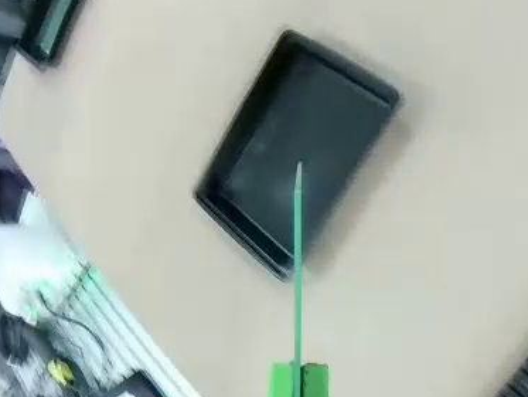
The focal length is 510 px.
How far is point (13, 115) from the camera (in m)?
0.791
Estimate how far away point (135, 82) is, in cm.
59.3
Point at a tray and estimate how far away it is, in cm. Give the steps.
Location: (314, 109)
Edges: (237, 240), (346, 58)
Apparent size = √((346 - 237)² + (240 - 58)²) = 212 px
Physical size ≈ 19.1 cm
Depth = focal length · physical size / apparent size = 510 · 19.1 / 212 = 45.9 cm
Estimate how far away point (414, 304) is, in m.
0.403
